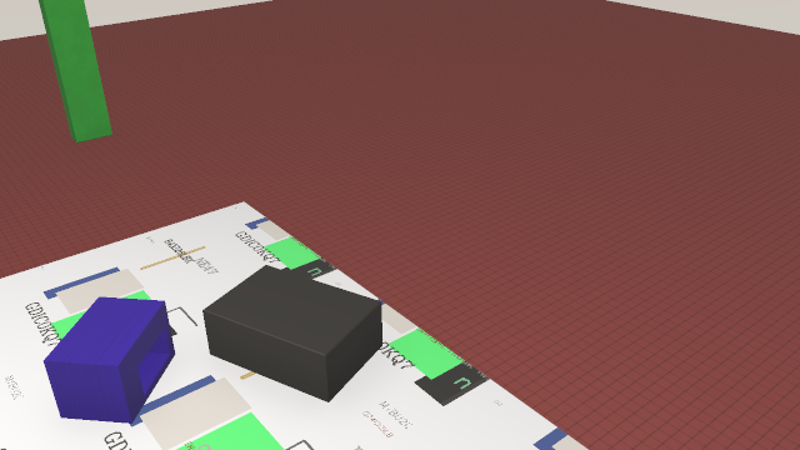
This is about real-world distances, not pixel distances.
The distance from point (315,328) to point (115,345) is 14 centimetres.
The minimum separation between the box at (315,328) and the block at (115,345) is 3 centimetres.
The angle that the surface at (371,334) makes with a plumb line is 0 deg.
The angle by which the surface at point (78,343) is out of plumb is 90 deg.
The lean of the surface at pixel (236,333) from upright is 0 deg.
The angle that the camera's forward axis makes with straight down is 62 deg.
